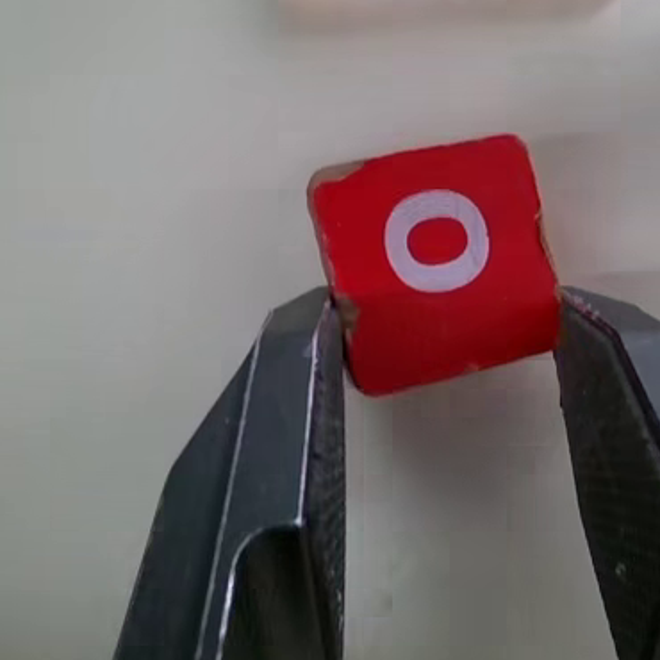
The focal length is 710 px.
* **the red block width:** 1.2 in
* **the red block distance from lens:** 3.8 in
